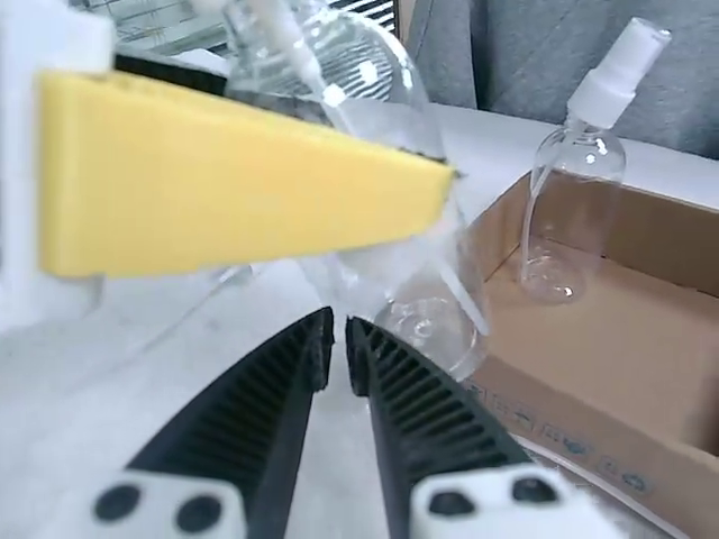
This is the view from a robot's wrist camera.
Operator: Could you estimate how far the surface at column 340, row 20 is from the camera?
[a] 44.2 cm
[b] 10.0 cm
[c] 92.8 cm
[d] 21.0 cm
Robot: b
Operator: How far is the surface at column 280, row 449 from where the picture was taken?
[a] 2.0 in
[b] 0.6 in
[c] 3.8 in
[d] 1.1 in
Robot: c
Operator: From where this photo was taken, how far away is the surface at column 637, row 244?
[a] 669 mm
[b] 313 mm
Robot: b
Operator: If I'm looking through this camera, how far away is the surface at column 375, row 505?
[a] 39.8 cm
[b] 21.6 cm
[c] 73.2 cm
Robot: b
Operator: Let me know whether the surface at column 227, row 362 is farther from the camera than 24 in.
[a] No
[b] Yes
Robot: a
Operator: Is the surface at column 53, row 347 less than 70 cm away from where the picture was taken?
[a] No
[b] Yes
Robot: b
